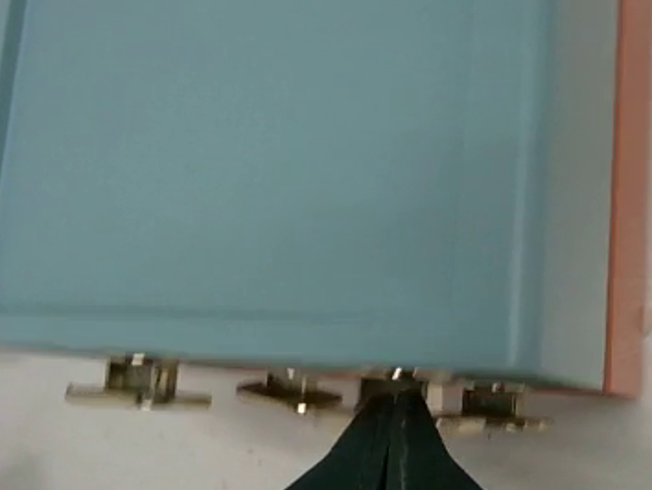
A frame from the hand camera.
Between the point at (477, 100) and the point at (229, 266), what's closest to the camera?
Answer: the point at (477, 100)
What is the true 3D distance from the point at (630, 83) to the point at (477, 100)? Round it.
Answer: approx. 14 cm
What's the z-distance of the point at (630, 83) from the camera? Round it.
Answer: approx. 25 cm
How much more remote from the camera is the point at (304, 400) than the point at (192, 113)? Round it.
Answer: approx. 8 cm
